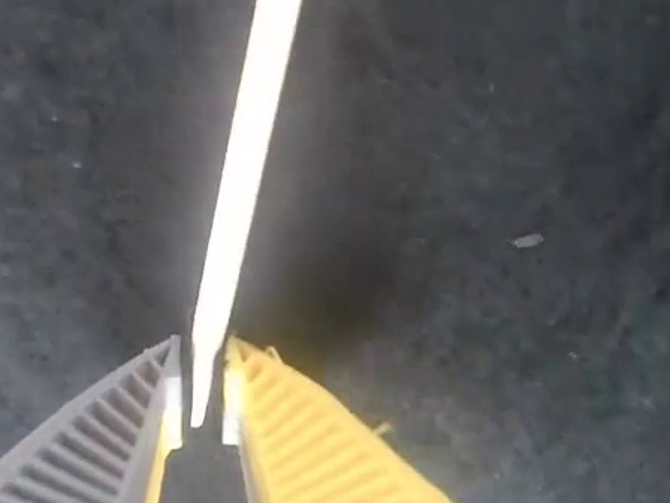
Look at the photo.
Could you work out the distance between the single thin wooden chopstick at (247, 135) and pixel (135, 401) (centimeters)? 4.5
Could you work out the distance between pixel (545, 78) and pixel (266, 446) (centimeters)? 6.7
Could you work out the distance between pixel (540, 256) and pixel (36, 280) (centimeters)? 8.3
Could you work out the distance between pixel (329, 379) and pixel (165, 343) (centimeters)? 3.0
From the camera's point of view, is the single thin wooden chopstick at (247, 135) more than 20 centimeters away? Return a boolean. False
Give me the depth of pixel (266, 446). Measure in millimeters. 99
